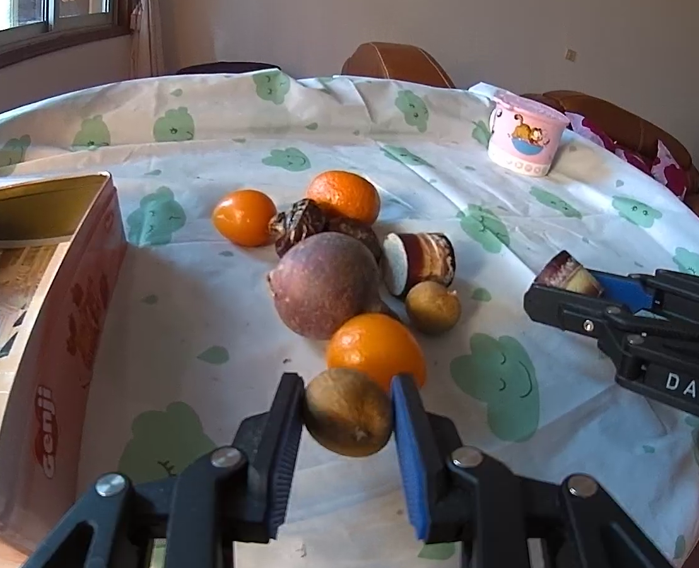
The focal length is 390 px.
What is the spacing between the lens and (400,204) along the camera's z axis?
29.6 cm

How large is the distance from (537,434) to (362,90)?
1.407 feet

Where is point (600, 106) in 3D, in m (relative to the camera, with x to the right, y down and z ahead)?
(1.837, -1.296, 2.163)

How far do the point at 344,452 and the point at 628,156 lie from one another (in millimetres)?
2855

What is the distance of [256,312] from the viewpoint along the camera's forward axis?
184mm

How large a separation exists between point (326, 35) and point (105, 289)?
248.7 centimetres

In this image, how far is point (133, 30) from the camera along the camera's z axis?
161.4 cm

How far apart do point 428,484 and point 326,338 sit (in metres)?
0.095

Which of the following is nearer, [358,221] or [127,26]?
[358,221]

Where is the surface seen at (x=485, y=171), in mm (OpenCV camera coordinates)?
(153, -126, 404)

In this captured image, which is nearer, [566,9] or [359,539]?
[359,539]

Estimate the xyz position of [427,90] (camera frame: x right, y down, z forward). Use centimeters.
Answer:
(10.7, -26.6, 47.6)

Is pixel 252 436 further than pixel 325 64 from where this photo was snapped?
No

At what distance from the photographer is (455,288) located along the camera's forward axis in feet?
0.730

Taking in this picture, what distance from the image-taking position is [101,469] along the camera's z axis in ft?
0.351

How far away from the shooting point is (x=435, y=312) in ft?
0.588

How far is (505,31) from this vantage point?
206.8 cm

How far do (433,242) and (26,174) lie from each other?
366 millimetres

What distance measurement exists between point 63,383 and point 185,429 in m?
0.051

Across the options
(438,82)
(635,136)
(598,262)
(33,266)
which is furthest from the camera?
(635,136)

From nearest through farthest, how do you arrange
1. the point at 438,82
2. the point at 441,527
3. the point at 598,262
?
the point at 441,527
the point at 598,262
the point at 438,82

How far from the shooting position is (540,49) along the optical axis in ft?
6.997

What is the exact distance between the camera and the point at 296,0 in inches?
75.69
